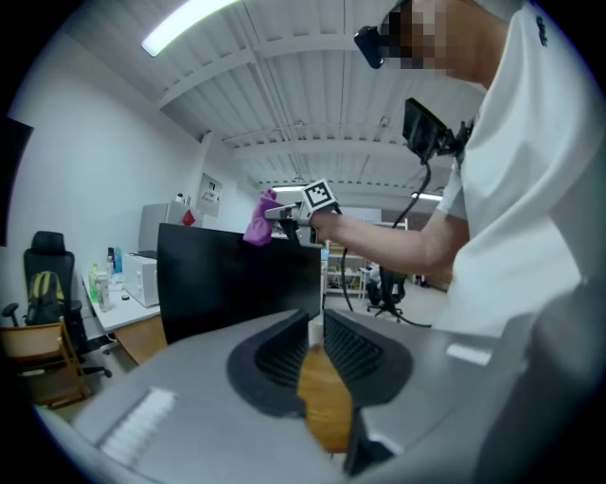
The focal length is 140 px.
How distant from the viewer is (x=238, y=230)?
9.278 feet

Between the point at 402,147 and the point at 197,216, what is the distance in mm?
2948

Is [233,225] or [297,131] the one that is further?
[233,225]

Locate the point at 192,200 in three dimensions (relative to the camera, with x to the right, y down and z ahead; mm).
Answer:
(-1520, -543, 1567)

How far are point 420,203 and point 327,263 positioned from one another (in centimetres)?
318.4

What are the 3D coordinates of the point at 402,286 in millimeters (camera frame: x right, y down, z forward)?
(1459, 694, 1907)

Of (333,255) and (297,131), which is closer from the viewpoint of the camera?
(297,131)

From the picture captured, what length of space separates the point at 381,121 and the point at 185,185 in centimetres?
275.4

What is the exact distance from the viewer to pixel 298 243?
539 mm

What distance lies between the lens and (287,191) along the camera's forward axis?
377.9 centimetres

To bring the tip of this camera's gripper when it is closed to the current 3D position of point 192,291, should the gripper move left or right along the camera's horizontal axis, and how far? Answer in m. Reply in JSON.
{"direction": "left", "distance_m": 0.244}

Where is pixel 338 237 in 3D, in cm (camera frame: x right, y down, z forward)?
(7.0, -0.9, 32.0)

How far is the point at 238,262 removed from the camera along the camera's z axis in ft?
1.099

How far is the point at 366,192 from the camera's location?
3335 millimetres

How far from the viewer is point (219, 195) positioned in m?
2.028

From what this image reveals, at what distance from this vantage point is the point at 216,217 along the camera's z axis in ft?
6.661

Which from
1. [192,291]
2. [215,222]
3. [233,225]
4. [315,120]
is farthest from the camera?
[233,225]

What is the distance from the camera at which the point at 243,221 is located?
9.918 ft

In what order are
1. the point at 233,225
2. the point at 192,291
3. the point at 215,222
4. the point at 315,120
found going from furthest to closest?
1. the point at 233,225
2. the point at 215,222
3. the point at 315,120
4. the point at 192,291

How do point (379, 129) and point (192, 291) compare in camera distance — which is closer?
point (192, 291)

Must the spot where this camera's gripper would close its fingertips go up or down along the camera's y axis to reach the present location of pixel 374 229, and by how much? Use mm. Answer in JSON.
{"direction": "up", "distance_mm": 81}

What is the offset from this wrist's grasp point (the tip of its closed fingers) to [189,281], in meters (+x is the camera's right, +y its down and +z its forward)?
(-0.246, 0.027, 0.128)

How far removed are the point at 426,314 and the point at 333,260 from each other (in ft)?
7.424

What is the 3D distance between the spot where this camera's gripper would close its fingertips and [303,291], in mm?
466

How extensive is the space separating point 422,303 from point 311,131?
379.4cm

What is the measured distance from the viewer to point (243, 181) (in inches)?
113.60

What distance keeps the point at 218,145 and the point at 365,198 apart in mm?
3371
